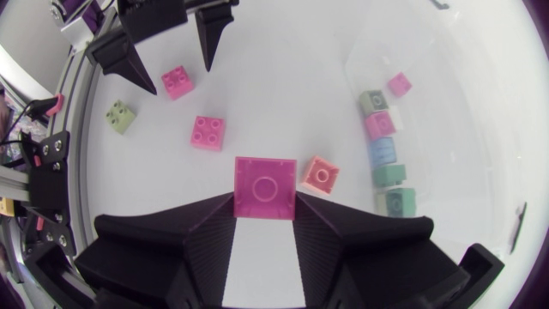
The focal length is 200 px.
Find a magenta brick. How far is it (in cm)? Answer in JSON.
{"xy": [264, 184], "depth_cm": 9.8}
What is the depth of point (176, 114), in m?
0.22
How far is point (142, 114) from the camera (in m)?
0.21
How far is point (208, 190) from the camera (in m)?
0.20
